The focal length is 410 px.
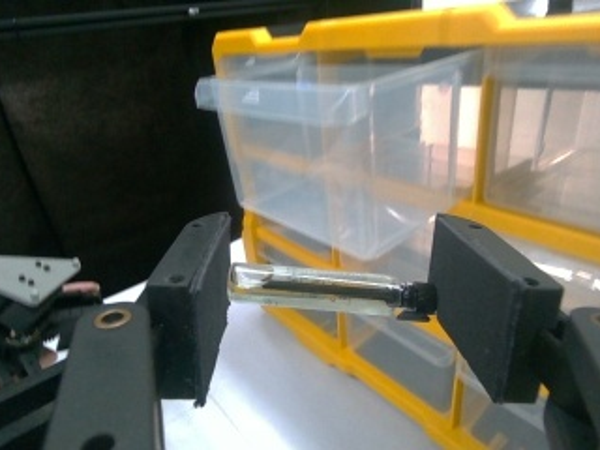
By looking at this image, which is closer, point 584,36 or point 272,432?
point 584,36

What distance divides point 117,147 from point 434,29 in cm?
116.4

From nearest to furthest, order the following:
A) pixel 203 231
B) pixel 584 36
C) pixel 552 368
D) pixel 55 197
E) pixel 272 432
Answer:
pixel 552 368 < pixel 203 231 < pixel 584 36 < pixel 272 432 < pixel 55 197

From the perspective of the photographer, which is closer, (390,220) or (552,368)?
(552,368)

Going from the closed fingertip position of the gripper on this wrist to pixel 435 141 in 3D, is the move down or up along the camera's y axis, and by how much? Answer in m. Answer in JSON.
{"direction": "up", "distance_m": 0.046}

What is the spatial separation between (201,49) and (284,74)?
3.719 ft

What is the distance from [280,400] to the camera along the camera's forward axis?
0.385 m

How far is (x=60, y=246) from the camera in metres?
1.181

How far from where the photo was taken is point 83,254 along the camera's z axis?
1.228m

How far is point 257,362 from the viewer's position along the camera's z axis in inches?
16.86

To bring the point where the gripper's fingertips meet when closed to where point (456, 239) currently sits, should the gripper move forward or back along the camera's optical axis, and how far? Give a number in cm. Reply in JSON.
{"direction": "back", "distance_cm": 2.5}

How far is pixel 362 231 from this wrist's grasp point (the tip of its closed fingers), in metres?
0.076

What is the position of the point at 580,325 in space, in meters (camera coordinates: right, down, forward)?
(0.044, 0.016, 0.064)

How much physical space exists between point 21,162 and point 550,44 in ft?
4.025

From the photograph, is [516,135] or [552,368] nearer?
[552,368]

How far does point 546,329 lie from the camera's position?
0.070m

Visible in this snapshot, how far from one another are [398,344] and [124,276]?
3.915 ft

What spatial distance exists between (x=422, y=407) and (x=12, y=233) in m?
1.171

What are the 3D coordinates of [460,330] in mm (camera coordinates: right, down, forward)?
(34, 22, 86)

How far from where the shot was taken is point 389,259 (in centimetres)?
31.0

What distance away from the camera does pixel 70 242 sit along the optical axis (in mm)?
1193

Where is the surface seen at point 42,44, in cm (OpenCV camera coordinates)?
(-65.2, -45.8, 101.2)

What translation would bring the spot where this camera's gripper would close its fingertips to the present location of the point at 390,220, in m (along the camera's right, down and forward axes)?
(0.036, -0.009, 0.082)

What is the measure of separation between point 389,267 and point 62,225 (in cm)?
114.3

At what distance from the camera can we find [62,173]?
1.127 m

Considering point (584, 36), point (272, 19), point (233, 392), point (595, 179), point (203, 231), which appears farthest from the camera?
point (272, 19)

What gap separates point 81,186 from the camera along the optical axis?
1.166 metres
